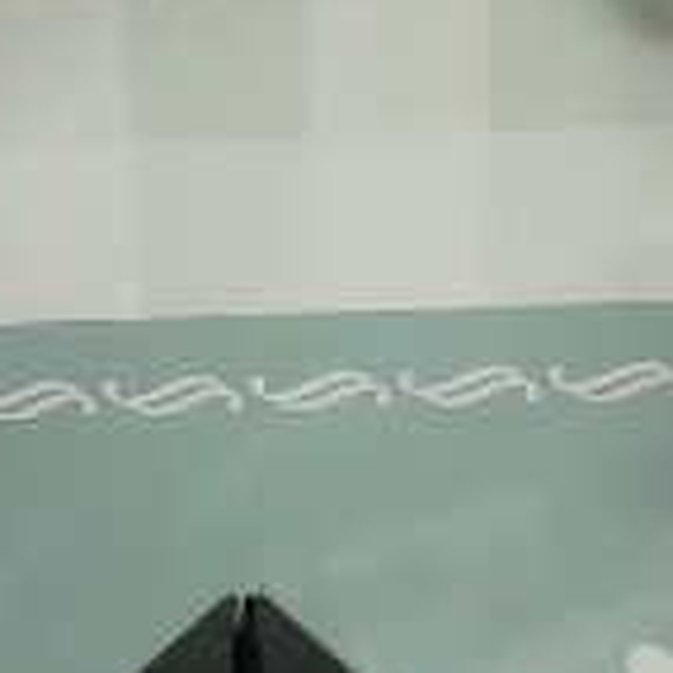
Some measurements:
[request] How far from the camera would you say pixel <232, 204> is? No need to be exact.
[reply] approximately 26 cm
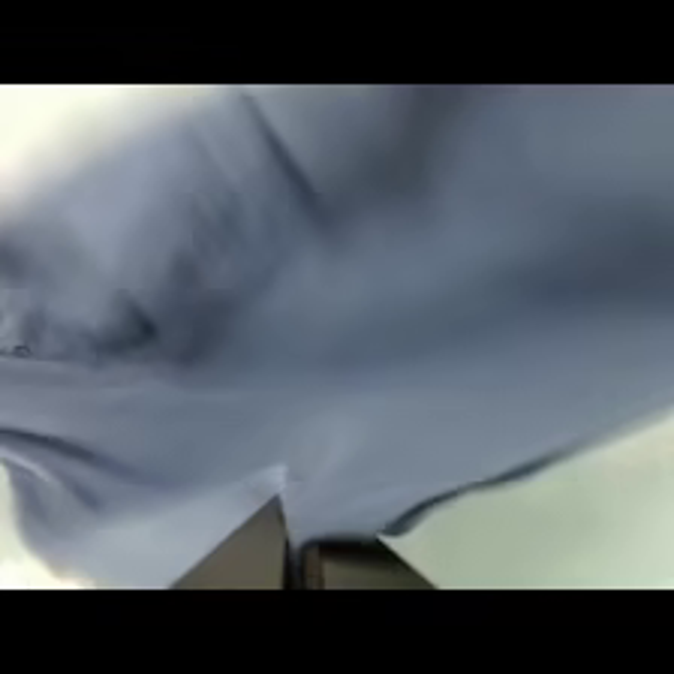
[request] How far from the camera would you say pixel <473, 522> is? No need to be exact.
[reply] approximately 35 cm
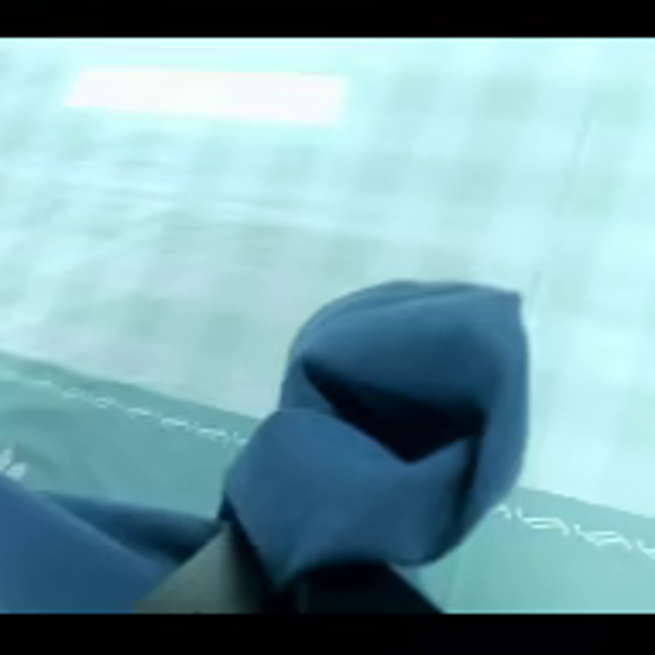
[request] How far from the camera would you say pixel <618, 169> is? No need to be exact.
[reply] approximately 57 cm
